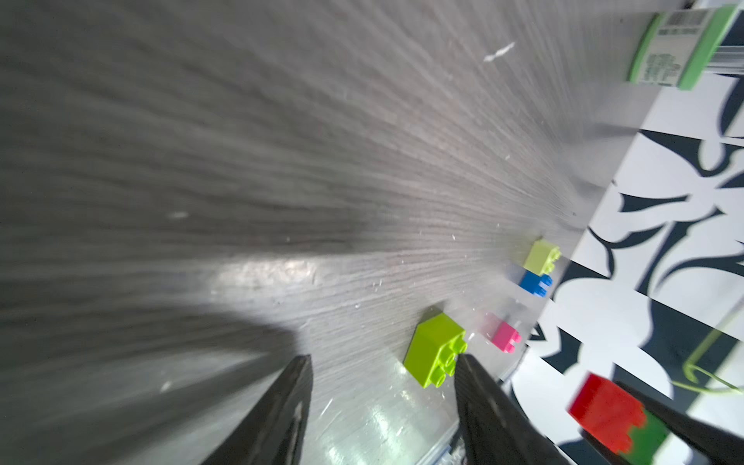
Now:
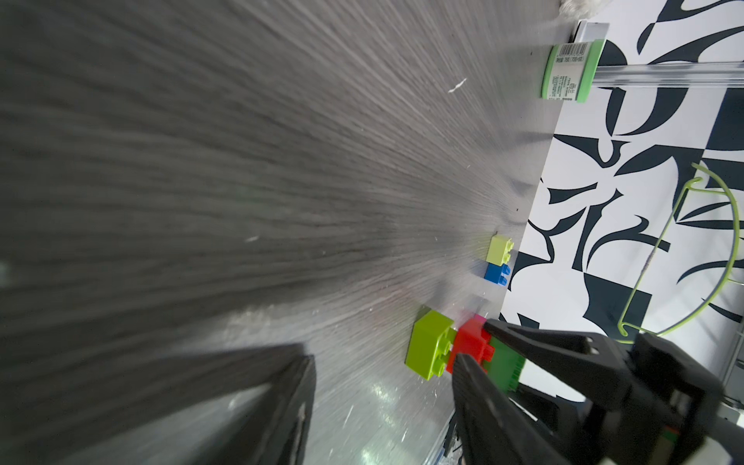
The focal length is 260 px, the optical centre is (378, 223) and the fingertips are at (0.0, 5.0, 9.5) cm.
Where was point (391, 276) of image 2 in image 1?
[387, 272]
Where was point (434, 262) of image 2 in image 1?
[449, 263]
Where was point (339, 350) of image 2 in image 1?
[313, 344]
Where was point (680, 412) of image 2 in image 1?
out of view
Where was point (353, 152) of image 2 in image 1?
[331, 123]
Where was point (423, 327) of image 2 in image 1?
[427, 332]
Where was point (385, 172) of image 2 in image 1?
[380, 153]
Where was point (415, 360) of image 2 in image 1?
[413, 365]
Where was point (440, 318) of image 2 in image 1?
[449, 324]
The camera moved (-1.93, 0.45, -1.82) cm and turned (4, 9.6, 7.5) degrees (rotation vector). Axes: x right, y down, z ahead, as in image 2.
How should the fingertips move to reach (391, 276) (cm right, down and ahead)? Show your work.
Match in image 1: (387, 272)
Lens distortion: small
With the camera's turn undone = (387, 272) rotated by (-4, -9.6, -7.5) degrees = (351, 293)
Disparity in x = 351 − 391 = -40 px
Pixels from centre = 351 − 378 = -27 px
Depth = (focal length × move right − pixels from centre × move ahead) / disparity = (260 × (-1.93) − (-27) × (-1.82)) / (-40) = (-501.8 − 49.14) / (-40) = -550.94 / (-40) = 13.8 cm
Right of the camera ≈ 0.7 cm
Down from the camera ≈ 2.6 cm
From the fingertips = (right, down, depth) − fingertips = (0.7, 2.6, 13.8) − (0.0, 5.0, 9.5) = (0.7, -2.4, 4.3) cm
Would closing now pinch that exact spot? no
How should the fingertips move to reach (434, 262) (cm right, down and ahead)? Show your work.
Match in image 1: (449, 263)
Lens distortion: small
With the camera's turn undone = (449, 263) rotated by (-4, -9.6, -7.5) degrees = (410, 274)
Disparity in x = 410 − 434 = -24 px
Pixels from centre = 410 − 378 = 32 px
Depth = (focal length × move right − pixels from centre × move ahead) / disparity = (260 × (-1.93) − 32 × (-1.82)) / (-24) = (-501.8 − (-58.24)) / (-24) = -443.56 / (-24) = 18.5 cm
Right of the camera ≈ 4.0 cm
Down from the camera ≈ 2.6 cm
From the fingertips = (right, down, depth) − fingertips = (4.0, 2.6, 18.5) − (0.0, 5.0, 9.5) = (4.0, -2.4, 9.0) cm
Would closing now pinch that exact spot? no
